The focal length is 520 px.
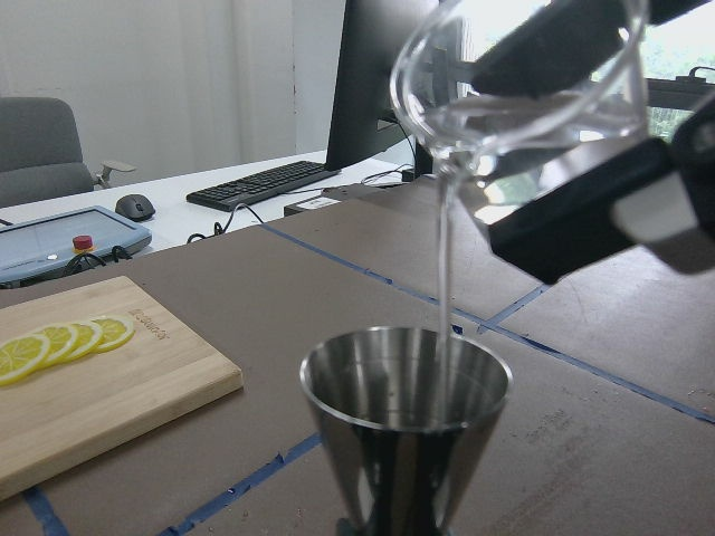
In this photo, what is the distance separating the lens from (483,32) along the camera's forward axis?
0.537 ft

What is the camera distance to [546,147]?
6.43 inches

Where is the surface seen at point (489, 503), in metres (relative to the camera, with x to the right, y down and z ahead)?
(0.084, 0.148, 0.332)

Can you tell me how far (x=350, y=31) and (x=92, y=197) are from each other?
2.436 ft

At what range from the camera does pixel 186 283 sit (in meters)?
0.601

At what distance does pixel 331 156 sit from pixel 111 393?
0.646 m

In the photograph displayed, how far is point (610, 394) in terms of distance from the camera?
43.7 centimetres

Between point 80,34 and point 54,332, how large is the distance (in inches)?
89.79

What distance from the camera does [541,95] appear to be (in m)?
0.164

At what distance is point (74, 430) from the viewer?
1.166 feet

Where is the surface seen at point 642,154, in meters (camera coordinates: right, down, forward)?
(0.076, -0.031, 0.138)

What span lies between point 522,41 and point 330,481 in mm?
288

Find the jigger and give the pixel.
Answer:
[402,413]

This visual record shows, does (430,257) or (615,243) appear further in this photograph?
(430,257)

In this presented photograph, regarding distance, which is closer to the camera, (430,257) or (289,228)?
(430,257)

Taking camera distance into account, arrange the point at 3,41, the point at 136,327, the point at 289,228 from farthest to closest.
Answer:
the point at 3,41 → the point at 289,228 → the point at 136,327

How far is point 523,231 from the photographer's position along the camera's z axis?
0.539 ft

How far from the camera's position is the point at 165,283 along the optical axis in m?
0.599

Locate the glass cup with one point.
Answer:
[515, 67]
